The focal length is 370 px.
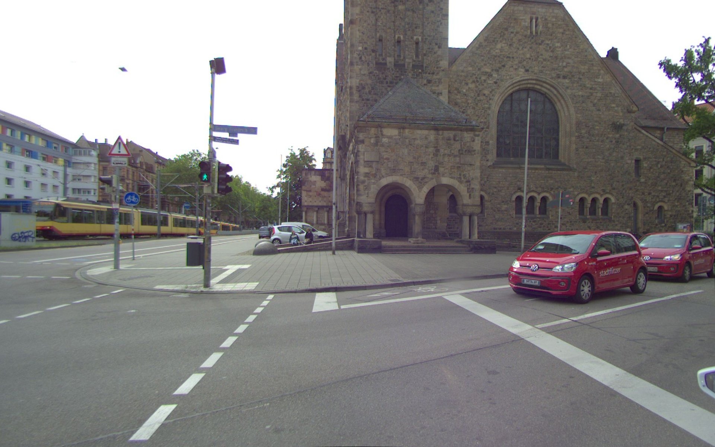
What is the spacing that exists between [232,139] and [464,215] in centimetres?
1432

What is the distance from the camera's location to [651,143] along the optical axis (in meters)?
31.0

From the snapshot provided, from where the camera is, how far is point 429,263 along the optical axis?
1386cm

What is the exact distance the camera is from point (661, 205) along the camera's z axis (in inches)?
1228

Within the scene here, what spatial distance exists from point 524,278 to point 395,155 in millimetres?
13214

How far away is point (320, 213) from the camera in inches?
1404

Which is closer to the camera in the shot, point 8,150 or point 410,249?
point 410,249

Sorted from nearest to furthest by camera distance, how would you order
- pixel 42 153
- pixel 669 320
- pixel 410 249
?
pixel 669 320 < pixel 410 249 < pixel 42 153

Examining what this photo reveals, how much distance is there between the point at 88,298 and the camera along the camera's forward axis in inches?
305

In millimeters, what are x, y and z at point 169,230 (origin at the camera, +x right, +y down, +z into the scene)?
(-28353, 607, 54529)

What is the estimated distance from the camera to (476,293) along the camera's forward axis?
8528 millimetres

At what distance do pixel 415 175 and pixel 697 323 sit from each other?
15139mm

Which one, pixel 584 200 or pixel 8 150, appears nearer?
pixel 584 200

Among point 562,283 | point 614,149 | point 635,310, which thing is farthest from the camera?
point 614,149

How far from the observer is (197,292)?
29.2ft

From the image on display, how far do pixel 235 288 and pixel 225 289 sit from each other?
0.26m

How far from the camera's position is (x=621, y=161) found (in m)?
29.5

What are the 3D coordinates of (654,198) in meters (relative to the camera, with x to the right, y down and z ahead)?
(24.89, -2.26, 31.04)

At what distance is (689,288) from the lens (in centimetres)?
896

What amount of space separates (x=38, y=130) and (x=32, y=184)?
10190mm

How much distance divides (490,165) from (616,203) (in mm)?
11042

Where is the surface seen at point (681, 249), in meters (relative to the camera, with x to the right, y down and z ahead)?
(9.66, 0.67, 11.03)

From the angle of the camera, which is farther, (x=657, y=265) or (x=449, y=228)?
(x=449, y=228)
